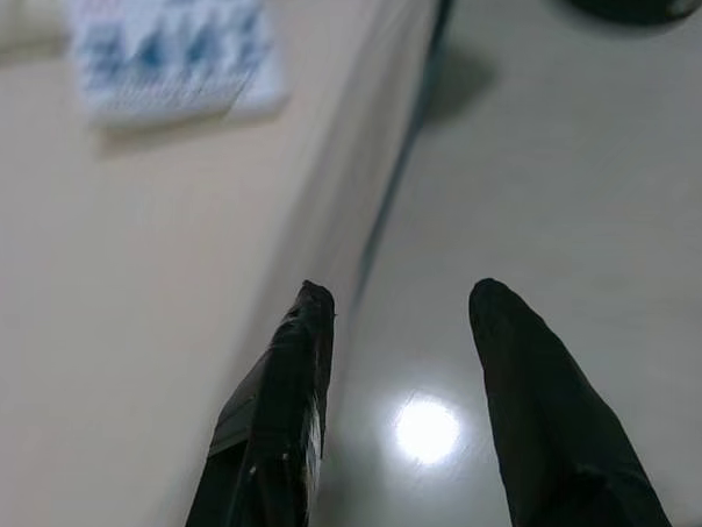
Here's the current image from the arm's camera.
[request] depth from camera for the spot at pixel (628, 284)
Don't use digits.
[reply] eighty-two centimetres
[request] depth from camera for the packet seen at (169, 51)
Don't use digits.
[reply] forty-one centimetres
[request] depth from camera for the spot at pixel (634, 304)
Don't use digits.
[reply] eighty-one centimetres
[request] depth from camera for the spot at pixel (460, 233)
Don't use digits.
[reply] eighty-five centimetres
